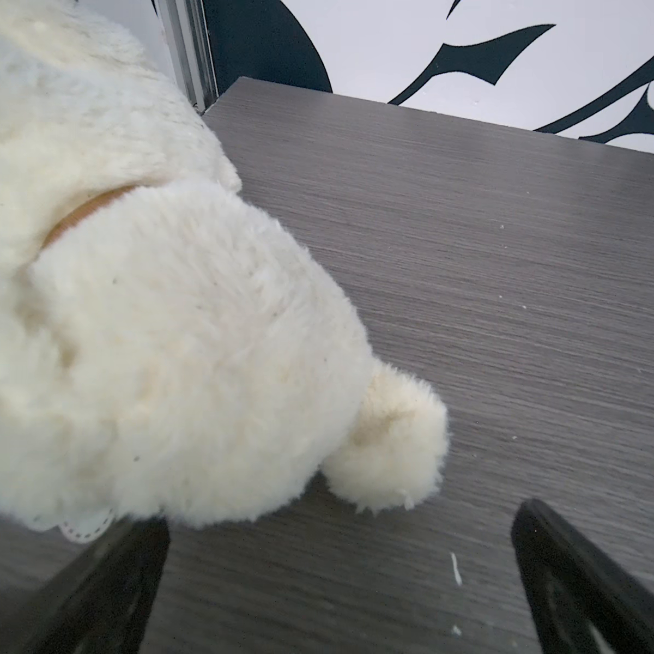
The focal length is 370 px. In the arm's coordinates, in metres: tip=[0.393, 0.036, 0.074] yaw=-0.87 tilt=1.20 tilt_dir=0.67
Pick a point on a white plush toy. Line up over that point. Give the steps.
White plush toy: pixel (96, 317)
Going straight down, the gripper lands at: (320, 569)
Offset right in the picture ≈ -0.057 m
Offset up in the picture ≈ 0.031 m
Picture right, in the arm's axes = (cos(yaw), sin(yaw)) = (cos(-0.87), sin(-0.87)) = (0.645, -0.764)
Picture up, in the arm's axes = (-sin(yaw), cos(yaw)) = (0.764, 0.645)
Move = offset right · picture right + offset up · picture up = -0.057 · (0.645, -0.764) + 0.031 · (0.764, 0.645) = (-0.013, 0.064) m
New position = tip + move = (0.393, 0.036) + (-0.013, 0.064) = (0.380, 0.100) m
Distance to move = √((-0.013)² + 0.064²) = 0.065 m
Lined up before the move (within 0.02 m)? 0.065 ≥ 0.02, so no
